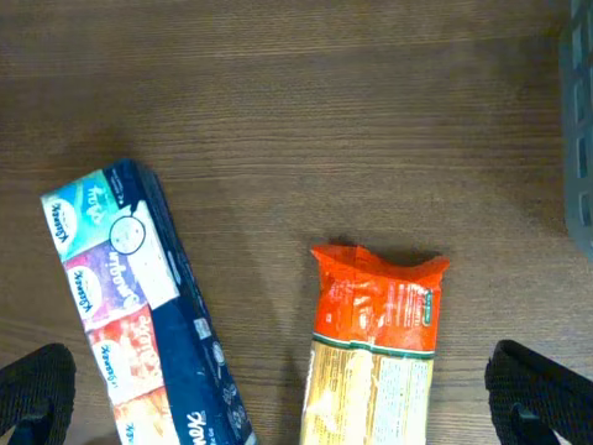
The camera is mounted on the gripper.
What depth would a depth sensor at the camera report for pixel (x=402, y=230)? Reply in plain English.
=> Somewhere near 30.6 centimetres.
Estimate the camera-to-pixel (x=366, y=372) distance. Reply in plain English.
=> 26.5 centimetres, roughly.
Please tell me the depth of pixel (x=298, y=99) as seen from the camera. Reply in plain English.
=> It's 33.3 centimetres away.
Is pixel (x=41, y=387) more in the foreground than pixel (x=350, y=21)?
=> yep
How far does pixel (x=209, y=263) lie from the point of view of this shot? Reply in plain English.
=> 32.7 centimetres or so.
